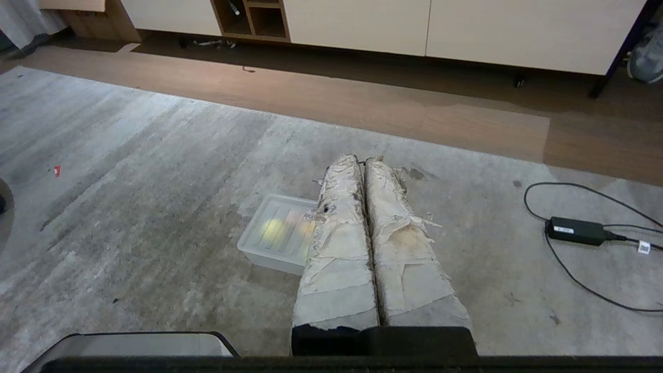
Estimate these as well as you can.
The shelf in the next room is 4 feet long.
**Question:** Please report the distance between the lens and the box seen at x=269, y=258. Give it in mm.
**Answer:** 746 mm.

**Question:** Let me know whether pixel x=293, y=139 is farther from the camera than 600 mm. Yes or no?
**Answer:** Yes.

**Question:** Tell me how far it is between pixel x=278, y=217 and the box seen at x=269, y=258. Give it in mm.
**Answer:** 129 mm.

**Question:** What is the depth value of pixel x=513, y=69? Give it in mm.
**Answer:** 1289 mm.

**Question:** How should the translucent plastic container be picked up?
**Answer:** Grip it gently and keep it level.

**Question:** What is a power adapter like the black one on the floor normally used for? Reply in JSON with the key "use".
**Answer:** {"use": "supplying power to an electronic device"}

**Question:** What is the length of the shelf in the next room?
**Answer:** The shelf in the next room is 4 feet long.

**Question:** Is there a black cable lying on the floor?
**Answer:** Yes, on the right.

